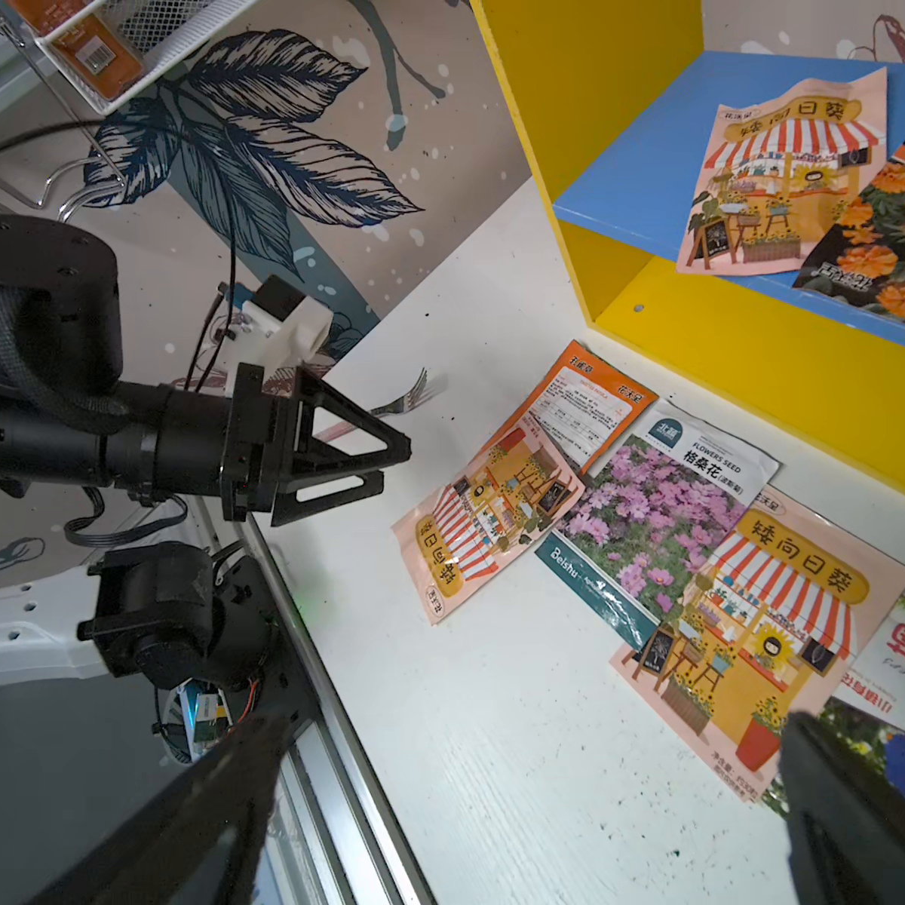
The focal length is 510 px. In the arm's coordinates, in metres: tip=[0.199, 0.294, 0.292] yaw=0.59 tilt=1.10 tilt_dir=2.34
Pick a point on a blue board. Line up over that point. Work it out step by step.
Blue board: pixel (629, 199)
Where the gripper would land: (675, 799)
Error right in the image ≈ 0.035 m, ignoring height (the point only appears left of the landing spot because of the viewpoint)
Error up in the image ≈ 0.352 m
Image right, in the arm's axes = (cos(yaw), sin(yaw)) = (cos(0.59), sin(0.59)) = (0.831, 0.556)
Image up, in the arm's axes = (-sin(yaw), cos(yaw)) = (-0.556, 0.831)
Move = error right × image right + error up × image up = 0.035 × (0.831, 0.556) + 0.352 × (-0.556, 0.831) = (-0.167, 0.312) m
Goal = tip + move = (0.199, 0.294) + (-0.167, 0.312) = (0.032, 0.606) m
Length of the move = √((-0.167)² + 0.312²) = 0.354 m
Lined up before moving (within 0.02 m)? 0.354 ≥ 0.02, so no
